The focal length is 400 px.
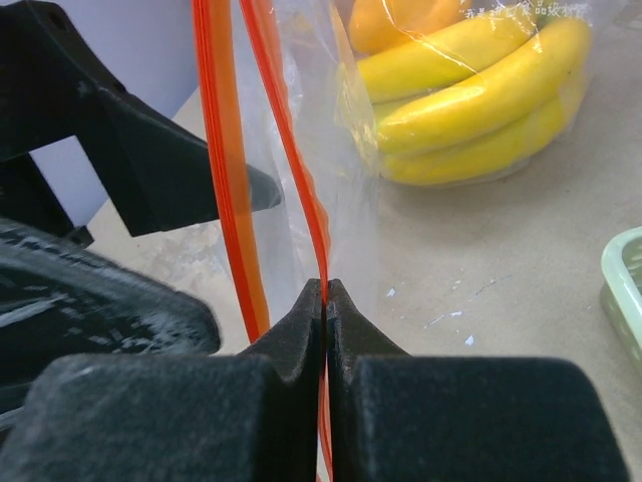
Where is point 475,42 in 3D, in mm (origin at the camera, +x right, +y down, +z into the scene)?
(92, -127, 243)

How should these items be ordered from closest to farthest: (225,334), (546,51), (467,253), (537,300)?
1. (546,51)
2. (537,300)
3. (467,253)
4. (225,334)

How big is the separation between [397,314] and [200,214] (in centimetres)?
19.2

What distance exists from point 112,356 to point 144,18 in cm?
59.8

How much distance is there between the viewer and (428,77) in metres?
0.259

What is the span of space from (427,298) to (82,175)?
1.601 ft

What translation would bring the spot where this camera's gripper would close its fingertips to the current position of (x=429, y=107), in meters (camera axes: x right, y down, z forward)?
(0.068, -0.106, 0.105)

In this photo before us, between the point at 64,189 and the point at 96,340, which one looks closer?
the point at 96,340

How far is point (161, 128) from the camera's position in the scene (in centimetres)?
16.1

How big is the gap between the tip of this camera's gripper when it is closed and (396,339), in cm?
18.0

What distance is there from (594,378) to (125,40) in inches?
23.90

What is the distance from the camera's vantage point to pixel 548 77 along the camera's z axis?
0.765 feet

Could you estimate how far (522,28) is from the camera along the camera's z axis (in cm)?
23.5

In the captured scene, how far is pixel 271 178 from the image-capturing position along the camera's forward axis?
0.549 ft

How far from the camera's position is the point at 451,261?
31.6 centimetres

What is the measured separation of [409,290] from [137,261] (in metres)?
0.328

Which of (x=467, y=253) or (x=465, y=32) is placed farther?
(x=467, y=253)

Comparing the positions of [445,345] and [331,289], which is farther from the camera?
[445,345]

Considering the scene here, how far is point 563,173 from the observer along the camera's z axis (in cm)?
30.6

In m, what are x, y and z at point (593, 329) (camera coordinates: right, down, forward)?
(0.178, 0.056, 0.260)

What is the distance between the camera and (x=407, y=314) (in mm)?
315

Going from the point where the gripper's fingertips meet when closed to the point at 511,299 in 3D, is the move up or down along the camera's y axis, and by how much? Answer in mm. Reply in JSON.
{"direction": "down", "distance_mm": 23}

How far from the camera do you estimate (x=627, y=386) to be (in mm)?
243

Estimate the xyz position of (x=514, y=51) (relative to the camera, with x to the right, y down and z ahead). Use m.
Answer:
(0.113, -0.118, 0.237)

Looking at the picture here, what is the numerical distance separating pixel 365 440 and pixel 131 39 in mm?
606

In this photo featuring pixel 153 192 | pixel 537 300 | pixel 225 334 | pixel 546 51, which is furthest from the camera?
pixel 225 334

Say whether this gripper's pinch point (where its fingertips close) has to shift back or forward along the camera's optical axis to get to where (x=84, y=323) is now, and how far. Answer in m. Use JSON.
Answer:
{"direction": "back", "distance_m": 0.065}
